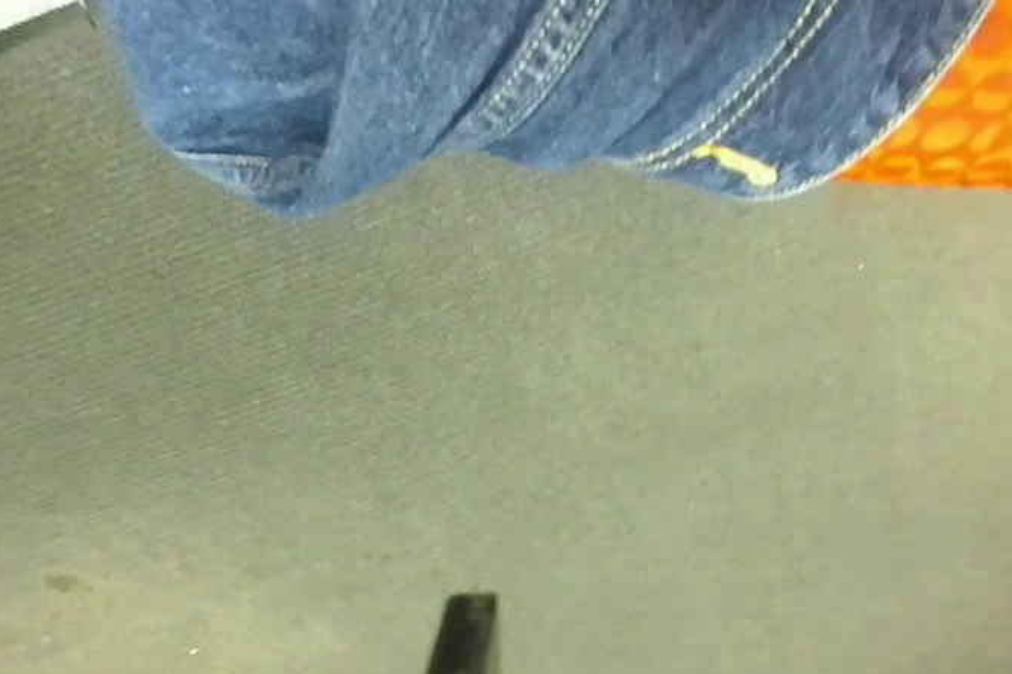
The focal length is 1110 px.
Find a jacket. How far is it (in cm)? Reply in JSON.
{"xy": [516, 61], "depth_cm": 27.8}
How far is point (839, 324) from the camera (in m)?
1.59
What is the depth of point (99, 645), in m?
1.86
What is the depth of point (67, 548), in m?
1.72
